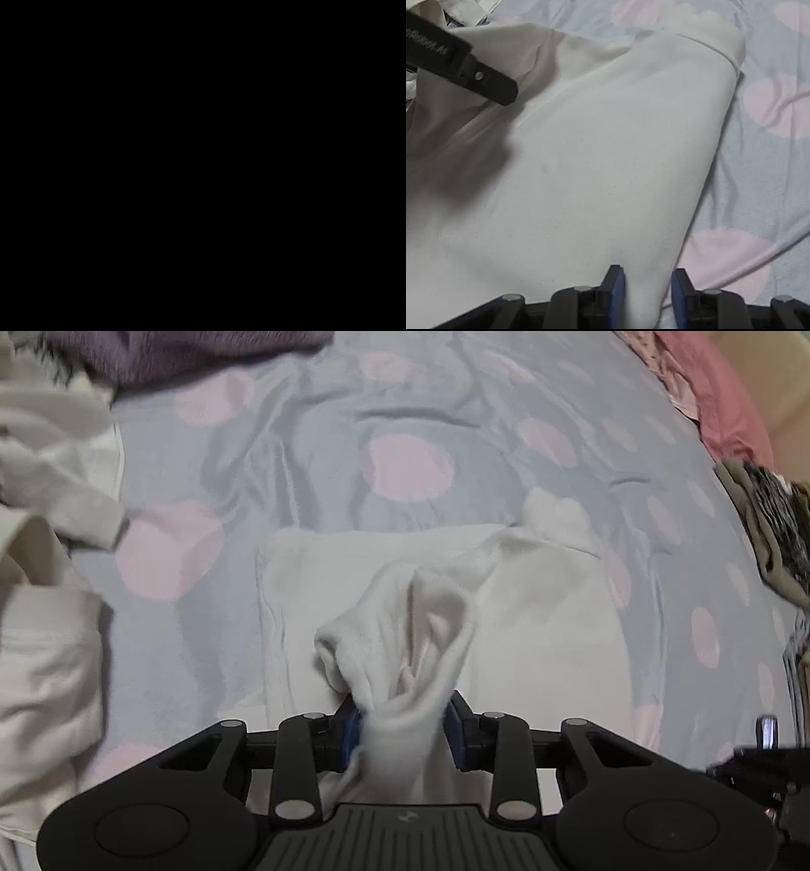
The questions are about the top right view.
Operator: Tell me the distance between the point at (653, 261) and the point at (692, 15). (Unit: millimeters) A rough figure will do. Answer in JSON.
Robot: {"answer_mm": 193}
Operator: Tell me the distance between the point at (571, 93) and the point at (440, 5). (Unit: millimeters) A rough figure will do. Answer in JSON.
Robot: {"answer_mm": 268}
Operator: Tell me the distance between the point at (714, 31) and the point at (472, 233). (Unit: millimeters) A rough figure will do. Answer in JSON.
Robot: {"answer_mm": 219}
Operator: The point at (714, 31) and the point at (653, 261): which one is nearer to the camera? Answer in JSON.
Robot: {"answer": "point at (653, 261)"}
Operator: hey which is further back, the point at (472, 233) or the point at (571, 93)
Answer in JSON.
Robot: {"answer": "point at (571, 93)"}
